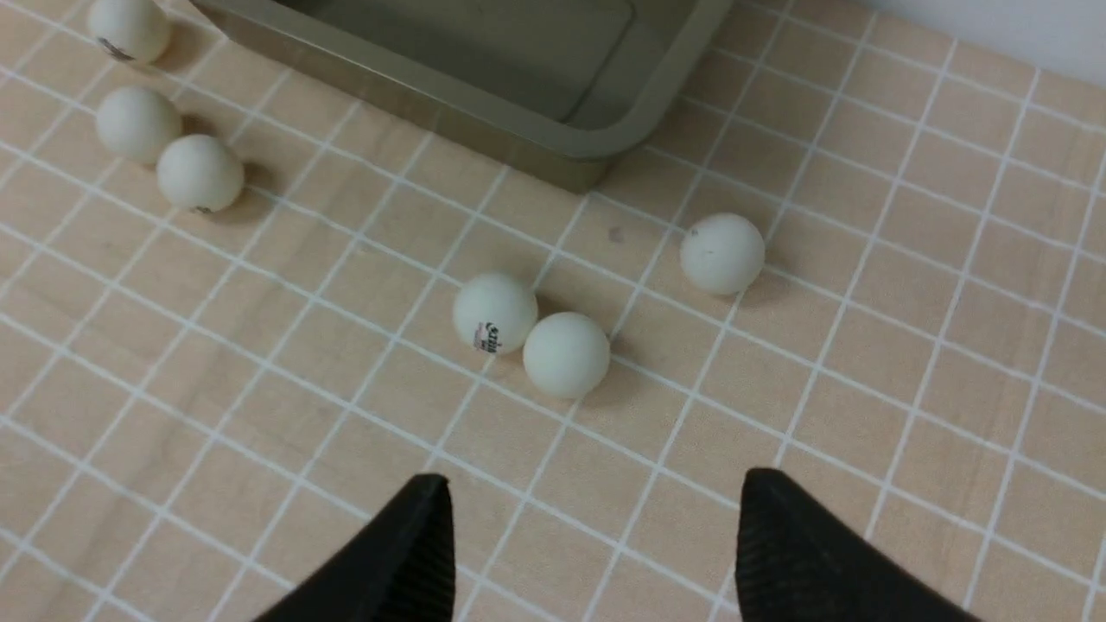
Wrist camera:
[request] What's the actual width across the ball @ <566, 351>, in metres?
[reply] 0.039 m
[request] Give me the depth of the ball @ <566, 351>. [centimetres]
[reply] 34.5 cm
